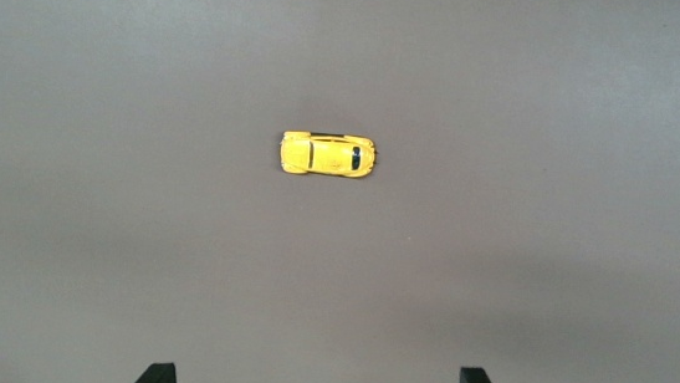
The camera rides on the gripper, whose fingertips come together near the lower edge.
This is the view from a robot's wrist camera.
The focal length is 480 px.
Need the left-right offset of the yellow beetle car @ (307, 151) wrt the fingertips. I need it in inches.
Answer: 1.5 in left
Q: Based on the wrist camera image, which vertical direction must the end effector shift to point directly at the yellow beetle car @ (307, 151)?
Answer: up
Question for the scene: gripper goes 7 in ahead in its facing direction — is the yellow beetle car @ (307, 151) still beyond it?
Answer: yes
